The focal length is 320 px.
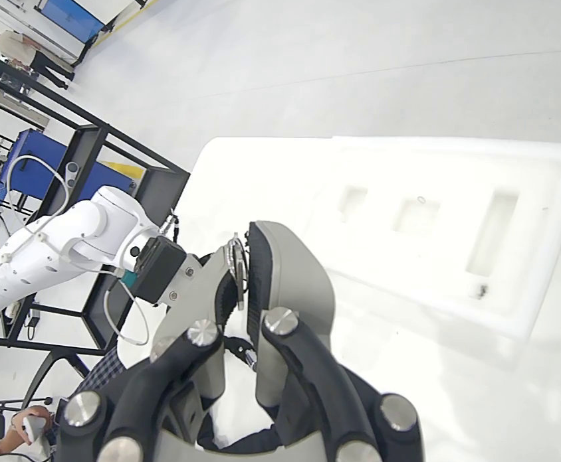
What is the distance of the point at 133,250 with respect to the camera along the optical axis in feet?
1.332

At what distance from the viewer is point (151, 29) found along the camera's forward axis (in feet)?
11.080

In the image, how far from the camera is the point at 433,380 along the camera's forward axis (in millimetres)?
354

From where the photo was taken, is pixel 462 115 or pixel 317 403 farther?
pixel 462 115

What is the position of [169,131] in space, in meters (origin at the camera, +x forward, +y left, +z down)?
(2.261, 0.811, -0.730)

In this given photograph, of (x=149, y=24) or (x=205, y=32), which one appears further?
(x=149, y=24)

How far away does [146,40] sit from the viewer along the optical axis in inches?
131.21

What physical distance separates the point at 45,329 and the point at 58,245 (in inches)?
121.76

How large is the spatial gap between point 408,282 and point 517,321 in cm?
11.0

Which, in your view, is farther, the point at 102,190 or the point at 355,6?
the point at 355,6

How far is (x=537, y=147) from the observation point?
346 mm

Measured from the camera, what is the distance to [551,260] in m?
0.305

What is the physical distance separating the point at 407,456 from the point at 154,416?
51mm

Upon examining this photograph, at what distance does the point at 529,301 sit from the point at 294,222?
1.095 feet

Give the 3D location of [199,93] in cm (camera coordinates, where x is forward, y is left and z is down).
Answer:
(218.1, 56.8, -95.6)

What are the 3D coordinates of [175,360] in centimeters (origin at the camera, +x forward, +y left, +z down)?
(7.3, 2.6, 3.1)

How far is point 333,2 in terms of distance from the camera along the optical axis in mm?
1662

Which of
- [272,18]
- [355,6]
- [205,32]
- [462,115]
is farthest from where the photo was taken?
[205,32]

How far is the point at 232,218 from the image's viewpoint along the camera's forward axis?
0.645 m

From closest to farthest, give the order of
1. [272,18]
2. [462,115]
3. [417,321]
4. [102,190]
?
[417,321]
[102,190]
[462,115]
[272,18]

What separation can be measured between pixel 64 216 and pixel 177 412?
450 millimetres

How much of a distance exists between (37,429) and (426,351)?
1.011 metres

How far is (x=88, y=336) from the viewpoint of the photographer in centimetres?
209.5
